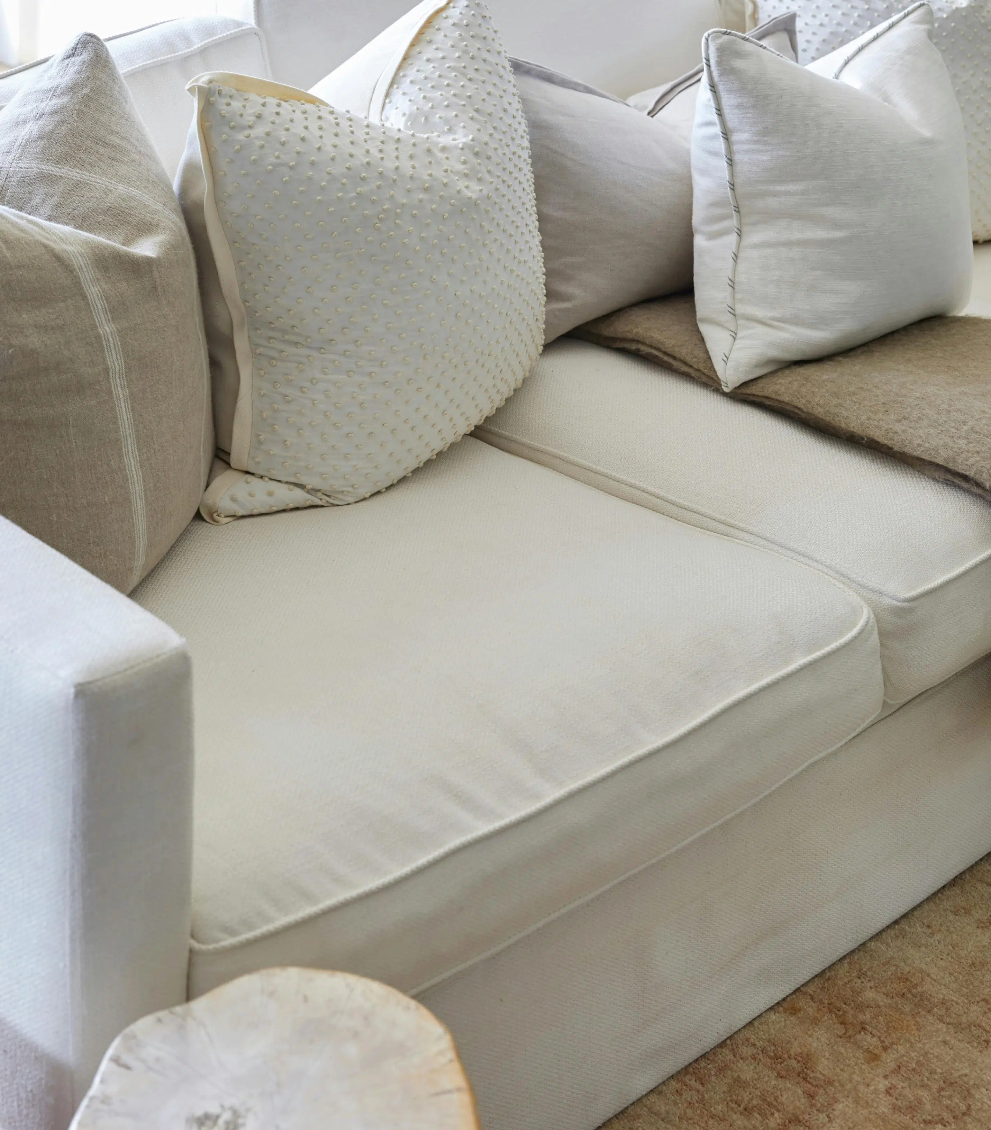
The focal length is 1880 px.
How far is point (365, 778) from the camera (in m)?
1.88
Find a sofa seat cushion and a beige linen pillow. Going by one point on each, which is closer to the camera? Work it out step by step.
Sofa seat cushion: pixel (482, 710), depth ≈ 197.4 cm
Beige linen pillow: pixel (603, 199), depth ≈ 271.5 cm
Compare the depths: 197.4 < 271.5
Closer: sofa seat cushion
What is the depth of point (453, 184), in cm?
233.5
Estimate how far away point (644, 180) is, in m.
2.74
